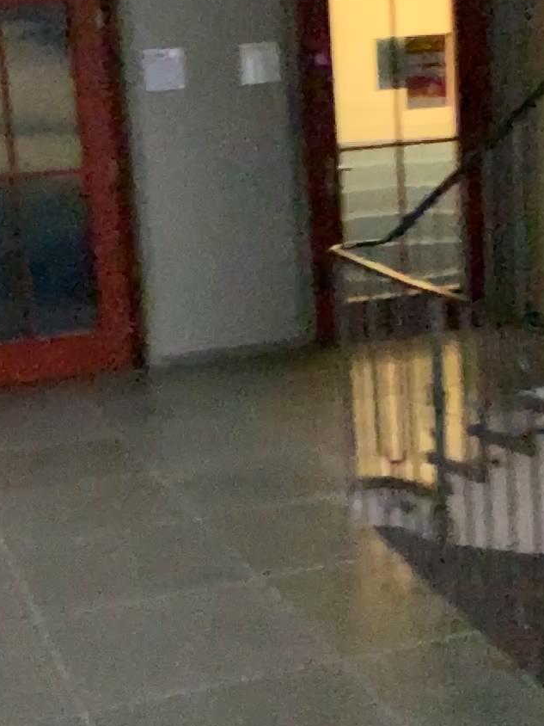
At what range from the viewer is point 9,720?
3380 mm

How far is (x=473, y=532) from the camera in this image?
431cm

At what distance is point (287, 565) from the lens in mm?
4343

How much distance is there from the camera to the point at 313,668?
357cm

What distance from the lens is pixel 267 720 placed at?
3.30m

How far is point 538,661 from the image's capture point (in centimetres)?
350

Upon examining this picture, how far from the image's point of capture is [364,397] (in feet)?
14.9
